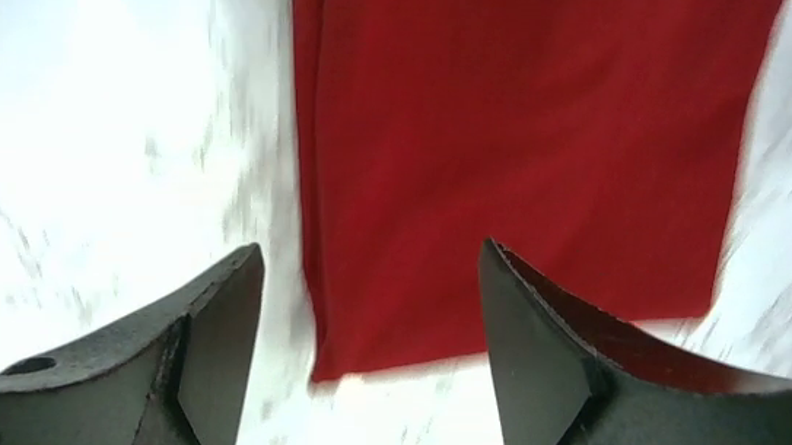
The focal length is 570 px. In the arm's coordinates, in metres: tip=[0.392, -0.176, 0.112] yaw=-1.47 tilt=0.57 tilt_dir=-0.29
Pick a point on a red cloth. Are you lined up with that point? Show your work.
Red cloth: at (536, 13)
Going straight down, the gripper lands at: (317, 155)
Gap right in the image ≈ 0.087 m
Gap up in the image ≈ 0.055 m
Image right, in the arm's axes = (cos(yaw), sin(yaw)) = (cos(-1.47), sin(-1.47)) = (0.101, -0.995)
Image up, in the arm's axes = (-sin(yaw), cos(yaw)) = (0.995, 0.101)
Move = gap right × image right + gap up × image up = 0.087 × (0.101, -0.995) + 0.055 × (0.995, 0.101) = (0.064, -0.081) m
Goal = tip + move = (0.392, -0.176) + (0.064, -0.081) = (0.456, -0.257) m
Length of the move = √(0.064² + (-0.081)²) = 0.103 m
Lined up (within 0.02 m)? 0.103 ≥ 0.02, so no
